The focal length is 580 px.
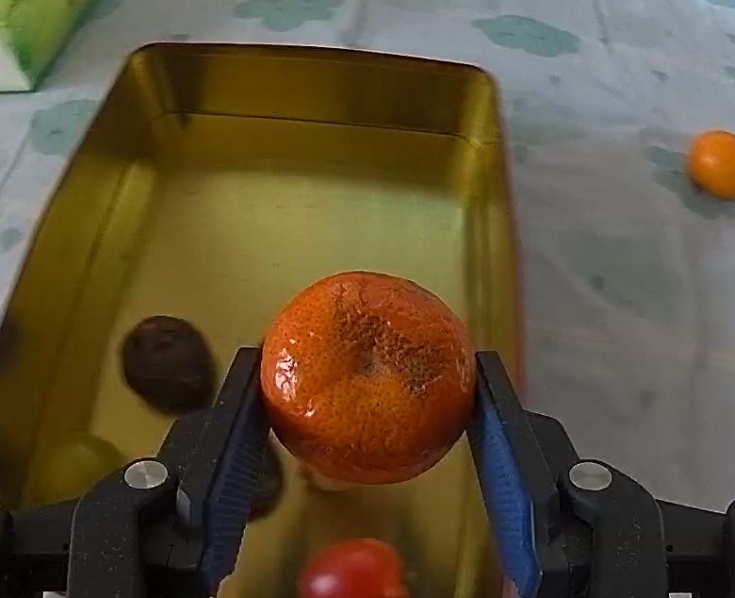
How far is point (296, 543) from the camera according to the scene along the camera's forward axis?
7.71 inches

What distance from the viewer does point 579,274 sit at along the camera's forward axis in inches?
9.97

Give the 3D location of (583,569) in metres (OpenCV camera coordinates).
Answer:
(0.028, 0.036, 0.067)

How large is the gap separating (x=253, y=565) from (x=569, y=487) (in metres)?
0.151

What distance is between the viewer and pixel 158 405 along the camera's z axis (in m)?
0.215

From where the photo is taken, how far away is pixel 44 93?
0.293 meters

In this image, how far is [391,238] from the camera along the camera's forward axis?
25.7 centimetres

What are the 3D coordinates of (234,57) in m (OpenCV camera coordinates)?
(-0.063, -0.111, 0.247)

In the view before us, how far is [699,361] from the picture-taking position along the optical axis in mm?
233

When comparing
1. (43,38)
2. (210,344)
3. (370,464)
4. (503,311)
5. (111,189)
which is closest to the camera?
(370,464)

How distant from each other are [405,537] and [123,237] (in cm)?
17.6

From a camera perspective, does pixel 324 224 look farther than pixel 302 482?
Yes

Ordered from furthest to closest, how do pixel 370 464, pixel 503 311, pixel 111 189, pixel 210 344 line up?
pixel 111 189 → pixel 210 344 → pixel 503 311 → pixel 370 464

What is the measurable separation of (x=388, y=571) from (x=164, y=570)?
11.9cm

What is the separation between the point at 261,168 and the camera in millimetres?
271

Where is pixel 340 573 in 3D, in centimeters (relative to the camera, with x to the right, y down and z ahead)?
(-0.8, 8.6, 16.8)

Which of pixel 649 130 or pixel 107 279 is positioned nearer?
pixel 107 279

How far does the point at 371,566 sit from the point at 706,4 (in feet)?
1.576

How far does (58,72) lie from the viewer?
0.993 ft

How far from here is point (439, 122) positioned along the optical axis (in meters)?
0.275

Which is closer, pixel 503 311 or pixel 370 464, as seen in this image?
pixel 370 464

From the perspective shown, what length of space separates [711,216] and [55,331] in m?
0.324

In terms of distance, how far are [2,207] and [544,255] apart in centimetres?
27.1
